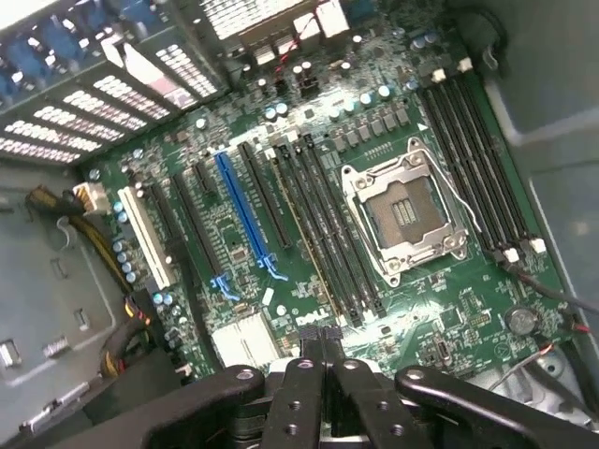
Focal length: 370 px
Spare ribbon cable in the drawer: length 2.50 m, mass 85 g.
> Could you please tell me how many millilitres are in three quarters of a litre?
750 millilitres.
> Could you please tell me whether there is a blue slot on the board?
Yes, there is.
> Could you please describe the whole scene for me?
A green circuit board is mounted inside a grey metal computer case, with a silver-framed processor socket and rows of long slots on it. Dark cables run along the sides of the case. A black gripper reaches in from the bottom of the view.
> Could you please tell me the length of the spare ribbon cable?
The spare ribbon cable is 2.50 m long.
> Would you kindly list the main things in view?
I can see a green circuit board, a processor socket, long black slots, a blue slot, cables, a metal case and a black gripper.
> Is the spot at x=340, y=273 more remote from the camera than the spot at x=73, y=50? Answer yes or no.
yes
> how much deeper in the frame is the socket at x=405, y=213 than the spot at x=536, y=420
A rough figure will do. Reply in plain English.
Depth difference is 0.21 m.
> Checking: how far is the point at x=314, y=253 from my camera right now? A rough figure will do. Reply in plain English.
Roughly 0.29 m from the viewpoint.
